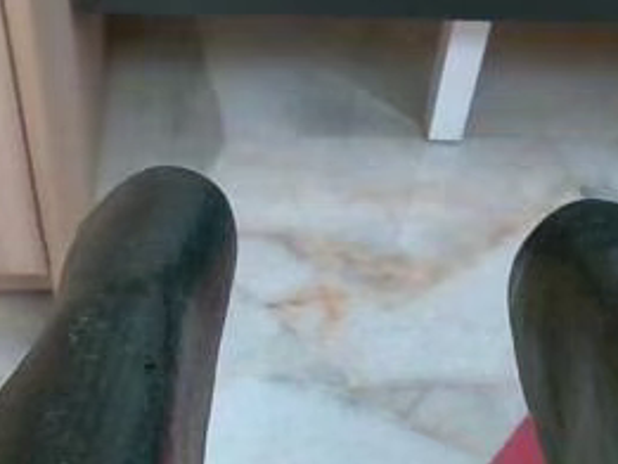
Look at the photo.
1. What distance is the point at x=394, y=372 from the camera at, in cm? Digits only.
83.2
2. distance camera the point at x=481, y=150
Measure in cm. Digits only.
104.3
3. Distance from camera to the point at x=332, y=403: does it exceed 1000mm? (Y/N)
N.
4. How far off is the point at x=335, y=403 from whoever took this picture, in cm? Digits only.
80.6
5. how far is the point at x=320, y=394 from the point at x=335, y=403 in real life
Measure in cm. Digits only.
1.4
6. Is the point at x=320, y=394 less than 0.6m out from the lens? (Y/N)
N.
